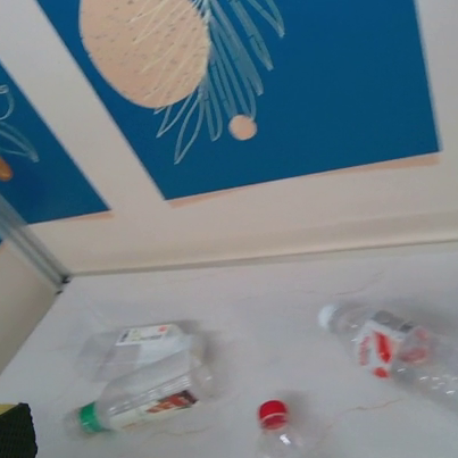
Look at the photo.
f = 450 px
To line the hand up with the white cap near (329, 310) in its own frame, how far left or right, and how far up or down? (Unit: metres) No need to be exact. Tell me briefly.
Move 0.09 m to the right and 0.21 m down.
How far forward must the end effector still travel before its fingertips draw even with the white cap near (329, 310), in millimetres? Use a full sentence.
Along the tool axis, the white cap near (329, 310) sits beyond the tool tip by 377 mm.
